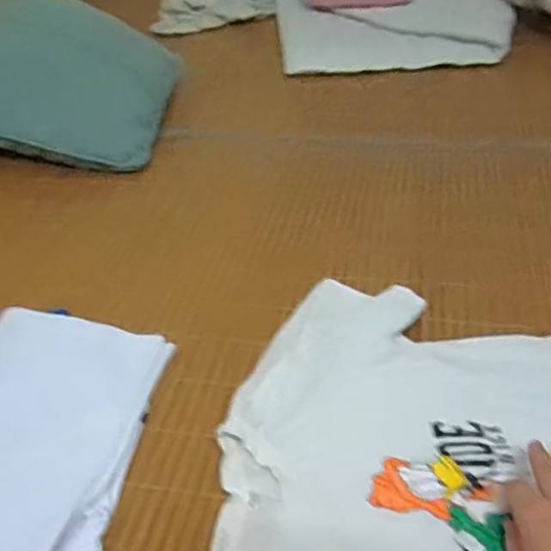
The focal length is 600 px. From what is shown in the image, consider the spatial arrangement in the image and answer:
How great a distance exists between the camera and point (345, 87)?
1.282m

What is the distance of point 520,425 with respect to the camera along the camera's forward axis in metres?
0.567

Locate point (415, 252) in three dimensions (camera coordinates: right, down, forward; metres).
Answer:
(0.181, -0.025, 0.809)

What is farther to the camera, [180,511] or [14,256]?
[14,256]

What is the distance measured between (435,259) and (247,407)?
1.140 ft

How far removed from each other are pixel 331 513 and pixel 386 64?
105.3 cm

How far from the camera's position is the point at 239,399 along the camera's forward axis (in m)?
0.588

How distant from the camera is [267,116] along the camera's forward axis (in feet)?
3.780

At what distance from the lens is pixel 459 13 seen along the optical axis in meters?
1.466

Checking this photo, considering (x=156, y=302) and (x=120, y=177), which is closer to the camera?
(x=156, y=302)

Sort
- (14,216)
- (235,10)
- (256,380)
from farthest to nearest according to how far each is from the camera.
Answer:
(235,10) → (14,216) → (256,380)

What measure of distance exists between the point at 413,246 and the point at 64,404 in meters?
0.492

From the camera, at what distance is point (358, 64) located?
1.328 m

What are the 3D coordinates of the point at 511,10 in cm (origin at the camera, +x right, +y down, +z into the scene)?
(50.1, -55.2, 143.6)

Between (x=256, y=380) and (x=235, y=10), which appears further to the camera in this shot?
(x=235, y=10)

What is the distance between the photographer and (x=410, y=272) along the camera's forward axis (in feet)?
2.500

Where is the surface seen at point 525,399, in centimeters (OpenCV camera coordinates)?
(24.6, 12.5, 59.4)

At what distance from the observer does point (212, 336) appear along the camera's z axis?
2.216 feet

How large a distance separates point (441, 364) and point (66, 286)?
0.483 m

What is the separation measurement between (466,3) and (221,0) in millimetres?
566

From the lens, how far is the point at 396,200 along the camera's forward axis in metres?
0.912

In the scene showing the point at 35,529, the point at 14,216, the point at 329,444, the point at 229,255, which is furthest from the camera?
the point at 14,216

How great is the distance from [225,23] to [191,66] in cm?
27.1
